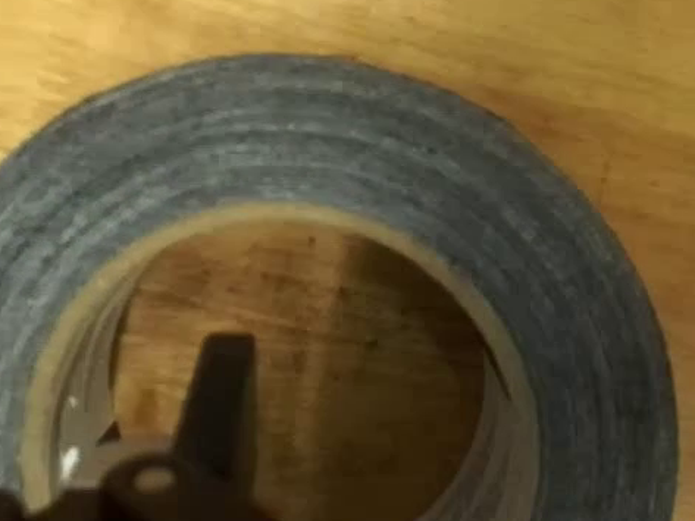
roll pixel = (328, 124)
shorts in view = No
